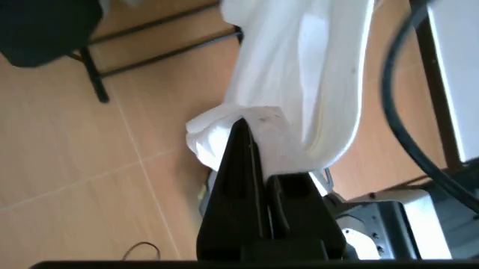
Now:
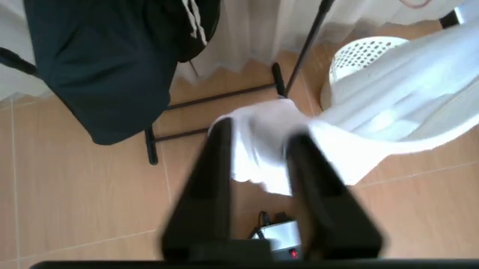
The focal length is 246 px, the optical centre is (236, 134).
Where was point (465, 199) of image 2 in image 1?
[399, 104]
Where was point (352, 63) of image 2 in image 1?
out of view
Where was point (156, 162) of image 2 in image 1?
[107, 100]
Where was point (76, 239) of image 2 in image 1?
[36, 189]
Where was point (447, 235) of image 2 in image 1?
[384, 136]
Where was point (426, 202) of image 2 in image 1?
[369, 110]
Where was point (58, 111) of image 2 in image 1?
out of view
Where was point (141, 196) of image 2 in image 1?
[98, 137]
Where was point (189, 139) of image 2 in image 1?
[140, 72]
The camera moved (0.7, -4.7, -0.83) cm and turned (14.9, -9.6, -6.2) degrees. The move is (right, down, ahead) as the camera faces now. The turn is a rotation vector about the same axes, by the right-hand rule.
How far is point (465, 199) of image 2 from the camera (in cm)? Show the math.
In image 1: (399, 104)
Lens distortion: small
With the camera's turn undone = (399, 104) rotated by (-14.9, 9.6, 6.2) degrees = (468, 192)
Shift in y = 192 - 199 = -7 px, too small to triangulate
Estimated depth ≈ 121.3 cm
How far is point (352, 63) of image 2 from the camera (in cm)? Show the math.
In image 1: out of view, so can't triangulate
Estimated depth ≈ 127.7 cm
